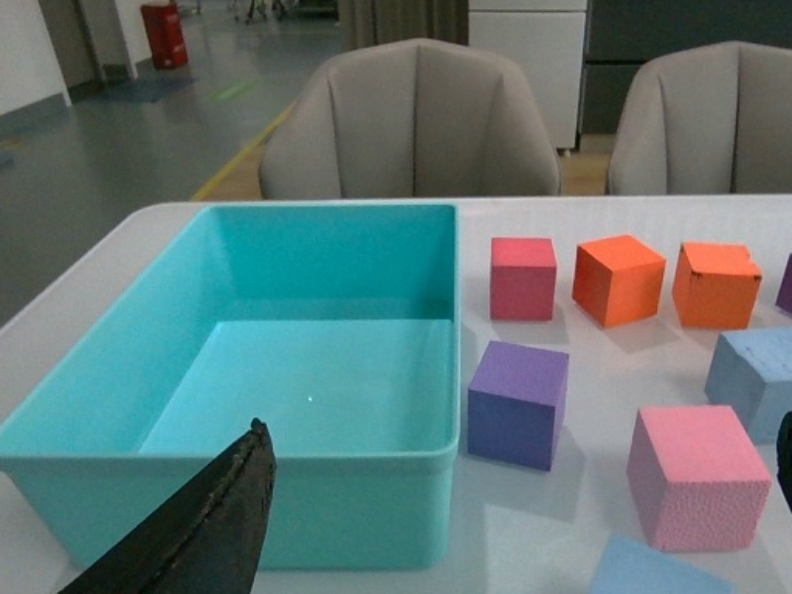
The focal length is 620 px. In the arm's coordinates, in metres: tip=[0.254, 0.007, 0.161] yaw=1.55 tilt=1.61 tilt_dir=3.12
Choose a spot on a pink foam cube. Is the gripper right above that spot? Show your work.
Pink foam cube: at (698, 475)
Going straight down, the gripper lands: below the picture
Offset right in the picture: about 0.132 m
Offset up in the picture: about 0.172 m
Picture right, in the arm's axes = (cos(yaw), sin(yaw)) = (cos(1.55), sin(1.55)) = (0.021, 1.000)
Picture up, in the arm's axes = (-sin(yaw), cos(yaw)) = (-1.000, 0.021)
Move = offset right * picture right + offset up * picture up = 0.132 * (0.021, 1.000) + 0.172 * (-1.000, 0.021) = (-0.169, 0.136) m
Goal = tip + move = (0.254, 0.007) + (-0.169, 0.136) = (0.085, 0.143) m
Distance to move = sqrt((-0.169)^2 + 0.136^2) = 0.217 m
Lined up (within 0.02 m)? 0.217 >= 0.02, so no
